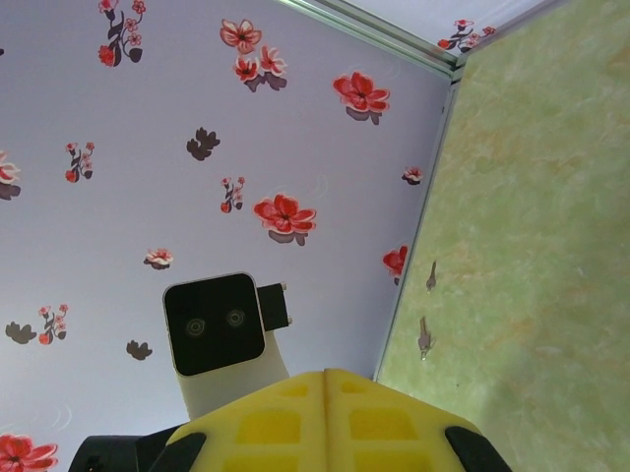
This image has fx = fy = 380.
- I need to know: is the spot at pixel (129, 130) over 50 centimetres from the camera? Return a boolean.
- true
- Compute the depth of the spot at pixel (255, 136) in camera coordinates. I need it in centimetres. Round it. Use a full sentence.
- The range from the camera to the spot at pixel (255, 136) is 68 centimetres.
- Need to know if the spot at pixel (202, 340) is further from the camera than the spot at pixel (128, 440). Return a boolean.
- false
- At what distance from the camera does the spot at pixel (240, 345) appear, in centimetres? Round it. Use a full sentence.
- Looking through the camera, the spot at pixel (240, 345) is about 17 centimetres away.
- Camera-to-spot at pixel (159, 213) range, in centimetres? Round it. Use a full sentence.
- The distance from the camera to the spot at pixel (159, 213) is 65 centimetres.
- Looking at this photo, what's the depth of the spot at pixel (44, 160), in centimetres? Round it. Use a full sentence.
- The distance between the lens and the spot at pixel (44, 160) is 59 centimetres.
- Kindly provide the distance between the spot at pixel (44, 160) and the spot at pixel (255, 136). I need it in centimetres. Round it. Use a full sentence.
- The direct distance between the spot at pixel (44, 160) and the spot at pixel (255, 136) works out to 33 centimetres.
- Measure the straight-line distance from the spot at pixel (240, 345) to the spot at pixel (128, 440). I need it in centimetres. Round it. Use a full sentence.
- The distance of the spot at pixel (240, 345) from the spot at pixel (128, 440) is about 11 centimetres.
